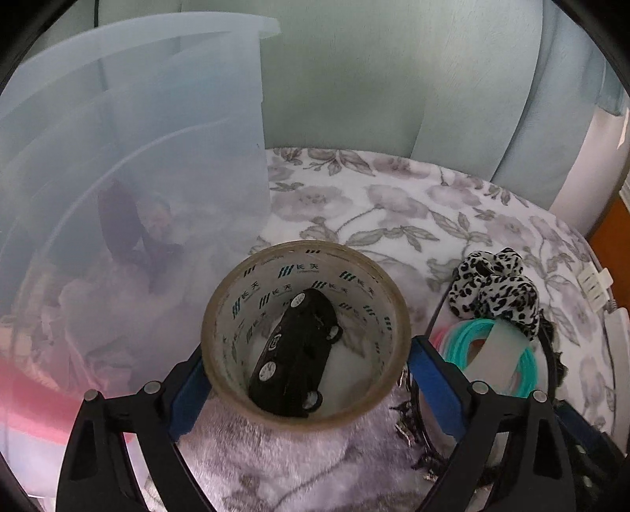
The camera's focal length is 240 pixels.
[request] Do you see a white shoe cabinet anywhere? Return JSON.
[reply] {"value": false}
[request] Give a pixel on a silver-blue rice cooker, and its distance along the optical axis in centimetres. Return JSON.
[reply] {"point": null, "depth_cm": null}
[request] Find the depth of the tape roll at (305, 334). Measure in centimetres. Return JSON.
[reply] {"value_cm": 11.5}
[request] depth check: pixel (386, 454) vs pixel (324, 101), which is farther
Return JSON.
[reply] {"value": "pixel (324, 101)"}
